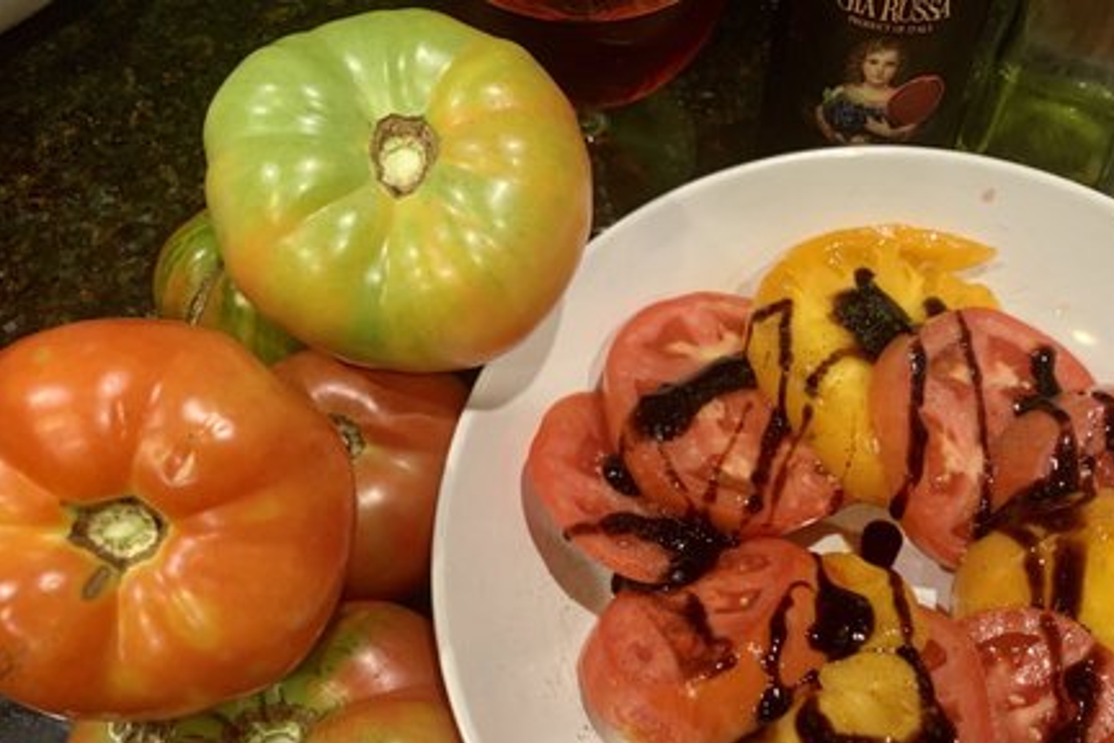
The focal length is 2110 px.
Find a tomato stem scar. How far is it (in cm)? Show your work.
Pixel: (117, 532)
Endpoints: (70, 527), (163, 535)
Span in pixels = √((163 - 70)² + (535 - 527)²) = 93 px
Physical span ≈ 2.2 cm
Distance = focal length · physical span / span in pixels = 2110 · 2.2 / 93 = 49.9 cm
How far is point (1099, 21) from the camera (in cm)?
67.5
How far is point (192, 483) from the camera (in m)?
0.51
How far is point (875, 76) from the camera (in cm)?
63.1
